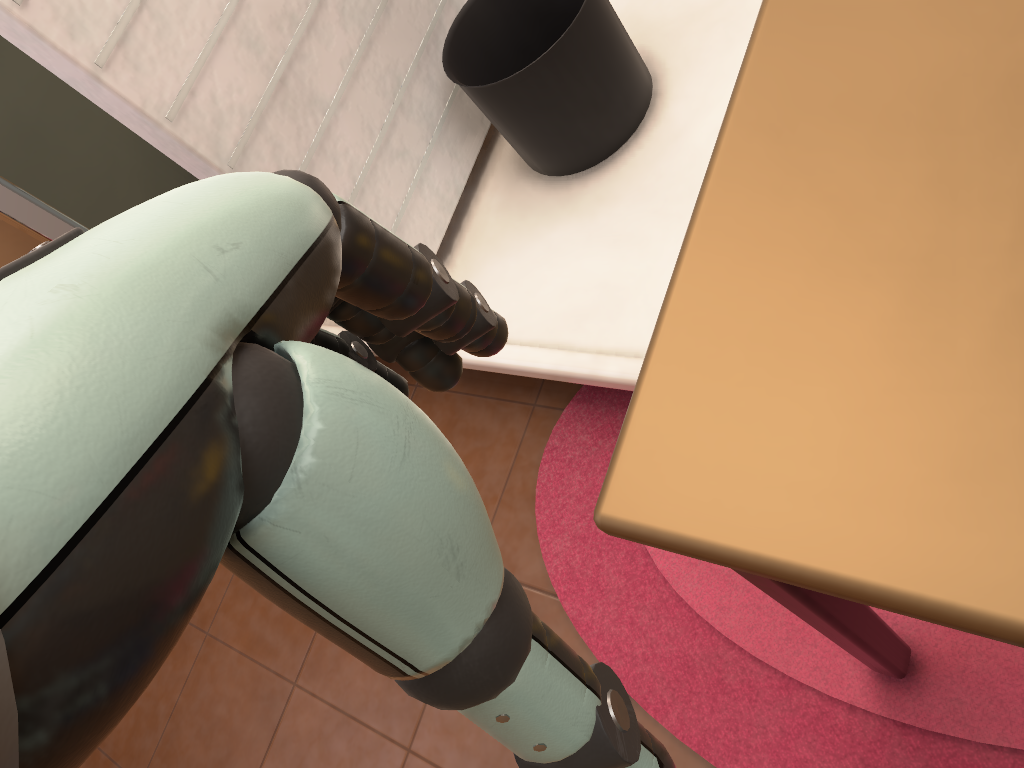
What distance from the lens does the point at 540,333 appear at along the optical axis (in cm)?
152.3

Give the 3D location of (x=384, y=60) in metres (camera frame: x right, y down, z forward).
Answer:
(-0.250, -0.634, 1.555)

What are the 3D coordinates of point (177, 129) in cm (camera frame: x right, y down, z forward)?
(-52.8, -40.2, 125.2)

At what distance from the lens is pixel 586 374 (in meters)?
1.35

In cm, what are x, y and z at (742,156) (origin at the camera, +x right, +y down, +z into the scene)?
(17.7, -17.5, 60.9)

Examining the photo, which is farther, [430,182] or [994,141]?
[430,182]

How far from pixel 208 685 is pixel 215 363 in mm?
2053

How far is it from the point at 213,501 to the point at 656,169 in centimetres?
155.3

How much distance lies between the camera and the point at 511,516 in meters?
1.60

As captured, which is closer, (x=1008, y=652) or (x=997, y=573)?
(x=997, y=573)

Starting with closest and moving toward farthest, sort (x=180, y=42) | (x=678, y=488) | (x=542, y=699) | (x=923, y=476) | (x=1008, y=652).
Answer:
(x=542, y=699) < (x=923, y=476) < (x=678, y=488) < (x=1008, y=652) < (x=180, y=42)

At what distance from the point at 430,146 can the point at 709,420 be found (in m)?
1.29

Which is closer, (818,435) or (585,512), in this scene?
(818,435)

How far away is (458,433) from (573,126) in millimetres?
698

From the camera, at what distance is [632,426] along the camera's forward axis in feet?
1.84

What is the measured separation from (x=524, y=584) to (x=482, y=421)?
39.1 cm

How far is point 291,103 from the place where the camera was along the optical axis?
1.41m

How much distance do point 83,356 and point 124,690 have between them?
29 millimetres

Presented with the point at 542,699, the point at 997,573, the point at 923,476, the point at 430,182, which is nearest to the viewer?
the point at 542,699

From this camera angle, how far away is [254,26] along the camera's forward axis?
4.377 ft

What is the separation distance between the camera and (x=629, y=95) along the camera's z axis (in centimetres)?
155.7

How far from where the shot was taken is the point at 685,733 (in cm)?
124.0

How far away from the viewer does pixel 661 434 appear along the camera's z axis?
54.7 cm
